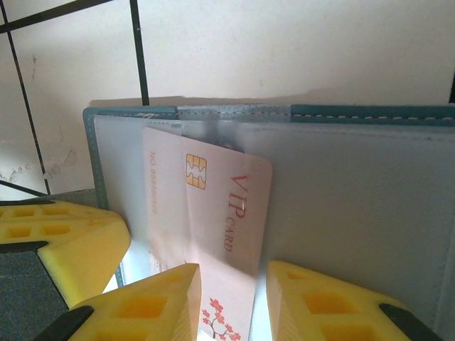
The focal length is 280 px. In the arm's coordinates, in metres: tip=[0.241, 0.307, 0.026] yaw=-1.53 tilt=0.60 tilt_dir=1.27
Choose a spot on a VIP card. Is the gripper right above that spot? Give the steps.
VIP card: pixel (213, 191)
Going straight down, the gripper lands at: (244, 265)
Error right in the image ≈ -0.013 m
Error up in the image ≈ 0.026 m
Image right, in the arm's axes = (cos(yaw), sin(yaw)) = (cos(-1.53), sin(-1.53)) = (0.041, -0.999)
Image up, in the arm's axes = (-sin(yaw), cos(yaw)) = (0.999, 0.041)
Move = error right * image right + error up * image up = -0.013 * (0.041, -0.999) + 0.026 * (0.999, 0.041) = (0.025, 0.014) m
New position = tip + move = (0.241, 0.307) + (0.025, 0.014) = (0.266, 0.321) m
Distance to move = sqrt(0.025^2 + 0.014^2) = 0.029 m
Lined up (within 0.02 m)? 0.029 >= 0.02, so no
